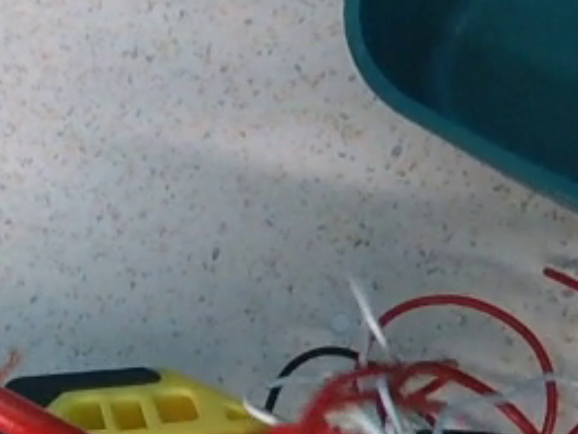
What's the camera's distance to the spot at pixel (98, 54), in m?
About 0.421 meters from the camera.

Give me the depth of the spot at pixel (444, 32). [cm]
34.4 centimeters or so.

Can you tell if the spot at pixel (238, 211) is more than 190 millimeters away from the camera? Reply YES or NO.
YES

